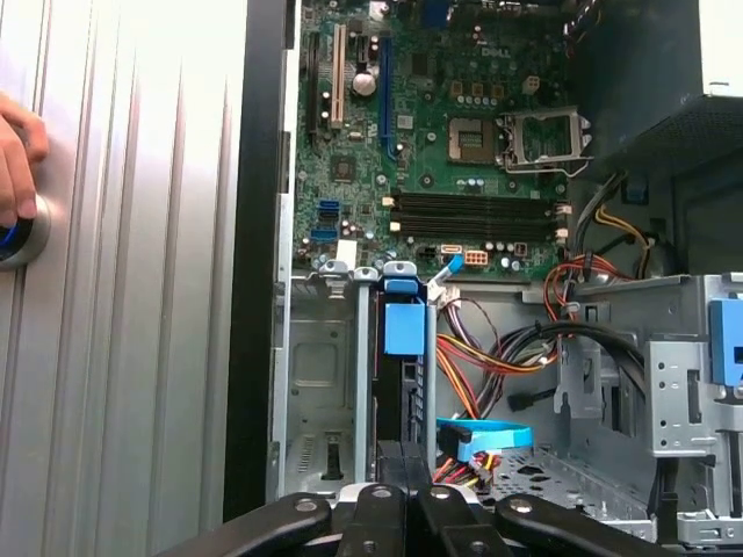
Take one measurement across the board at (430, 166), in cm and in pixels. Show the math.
Real size ≈ 21.9 cm
Endpoints: (426, 275), (437, 29)
Size in the image = √((437 - 426)² + (275 - 29)²) = 246 px
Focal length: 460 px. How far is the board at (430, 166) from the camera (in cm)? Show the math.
Depth = focal length × real size / size in the image = 460 × 21.9 / 246 = 41.0 cm
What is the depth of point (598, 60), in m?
0.369
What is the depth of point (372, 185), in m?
0.386
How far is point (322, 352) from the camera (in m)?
0.386
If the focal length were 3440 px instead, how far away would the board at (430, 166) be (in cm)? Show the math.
Depth = focal length × real size / size in the image = 3440 × 21.9 / 246 = 306.2 cm
